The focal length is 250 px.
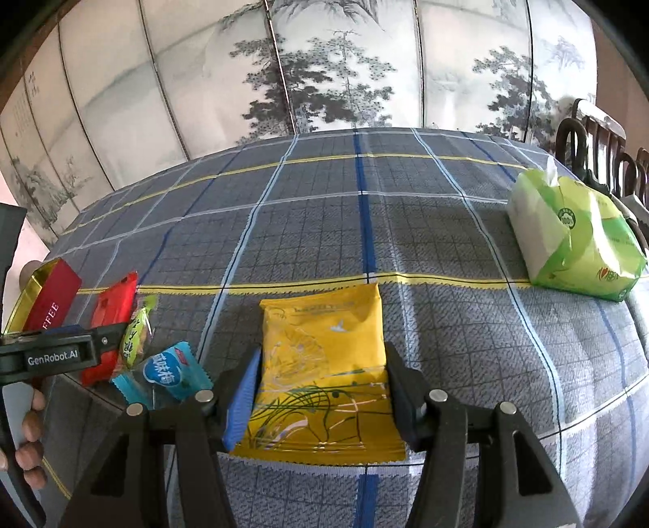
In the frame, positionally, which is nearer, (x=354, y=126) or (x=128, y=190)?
(x=128, y=190)

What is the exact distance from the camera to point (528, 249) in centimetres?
14.0

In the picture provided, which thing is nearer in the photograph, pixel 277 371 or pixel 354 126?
pixel 277 371

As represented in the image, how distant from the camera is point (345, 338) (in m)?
0.102

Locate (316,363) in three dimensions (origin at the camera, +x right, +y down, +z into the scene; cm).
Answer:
(-0.1, 3.3, 9.6)

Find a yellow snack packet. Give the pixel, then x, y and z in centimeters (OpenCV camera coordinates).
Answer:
(325, 325), at (0.2, 2.0, 10.9)

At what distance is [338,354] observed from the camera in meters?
0.097

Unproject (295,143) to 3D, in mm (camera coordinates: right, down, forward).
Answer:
(-41, -229, 370)

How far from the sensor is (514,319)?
0.120m

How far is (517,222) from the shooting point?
15.9 cm

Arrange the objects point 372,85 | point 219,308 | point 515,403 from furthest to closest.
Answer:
point 372,85 → point 219,308 → point 515,403

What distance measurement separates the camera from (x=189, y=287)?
7.17 inches

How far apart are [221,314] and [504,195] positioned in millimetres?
300

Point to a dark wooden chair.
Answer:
(588,142)

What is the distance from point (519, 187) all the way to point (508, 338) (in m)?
0.129

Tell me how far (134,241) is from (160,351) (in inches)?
7.74

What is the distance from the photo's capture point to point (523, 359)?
102 millimetres

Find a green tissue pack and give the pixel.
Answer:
(576, 240)

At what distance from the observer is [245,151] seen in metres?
0.390

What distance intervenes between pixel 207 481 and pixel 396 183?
26.8 centimetres

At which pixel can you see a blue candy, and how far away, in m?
[166, 370], 0.112 m

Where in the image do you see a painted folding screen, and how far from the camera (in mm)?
(325, 81), 643 mm
